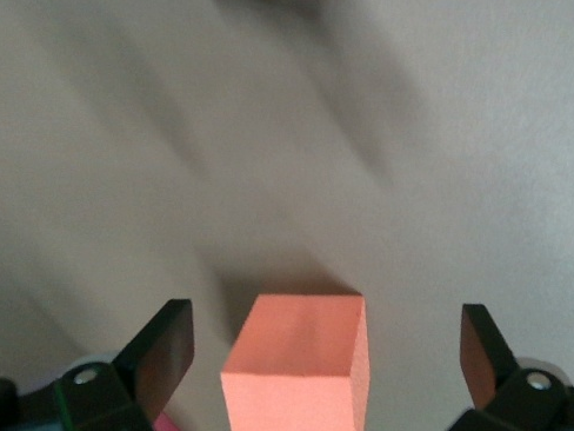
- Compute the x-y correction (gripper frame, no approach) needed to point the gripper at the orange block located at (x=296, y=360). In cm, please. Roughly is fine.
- left: 2 cm; down: 4 cm
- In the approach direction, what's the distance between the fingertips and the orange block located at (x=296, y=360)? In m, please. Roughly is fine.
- 0.04 m
